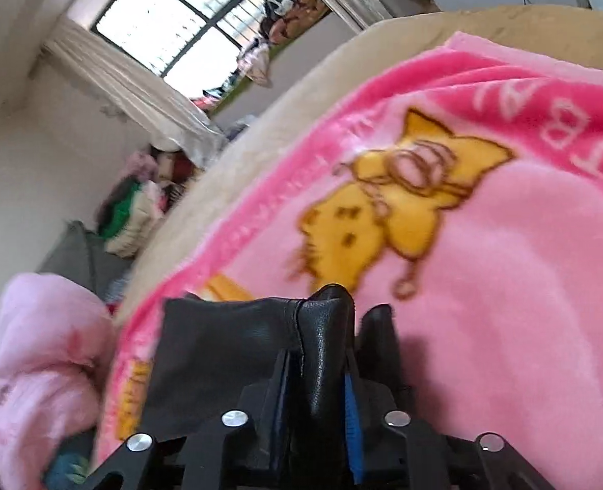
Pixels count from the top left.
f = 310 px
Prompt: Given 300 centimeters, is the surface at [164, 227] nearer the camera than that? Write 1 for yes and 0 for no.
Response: 1

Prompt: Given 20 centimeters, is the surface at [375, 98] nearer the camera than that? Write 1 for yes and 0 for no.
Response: 0

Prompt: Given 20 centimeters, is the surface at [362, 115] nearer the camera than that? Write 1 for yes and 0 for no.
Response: 0

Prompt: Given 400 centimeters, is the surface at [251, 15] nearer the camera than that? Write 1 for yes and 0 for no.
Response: 1

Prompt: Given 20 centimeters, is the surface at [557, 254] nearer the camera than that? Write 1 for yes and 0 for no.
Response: 1

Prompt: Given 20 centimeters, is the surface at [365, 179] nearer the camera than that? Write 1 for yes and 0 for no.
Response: 0

